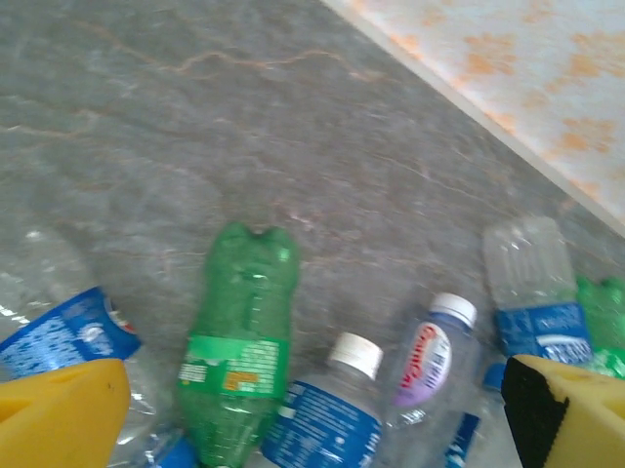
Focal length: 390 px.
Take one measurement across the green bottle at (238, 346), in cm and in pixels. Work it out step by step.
True size: about 5.8 cm
Opposite edges: (190, 334), (287, 358)
Apparent size = sqrt((287 - 190)^2 + (358 - 334)^2) = 100 px
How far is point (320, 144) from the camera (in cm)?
33.2
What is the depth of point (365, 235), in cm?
32.4
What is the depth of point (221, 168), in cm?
29.4
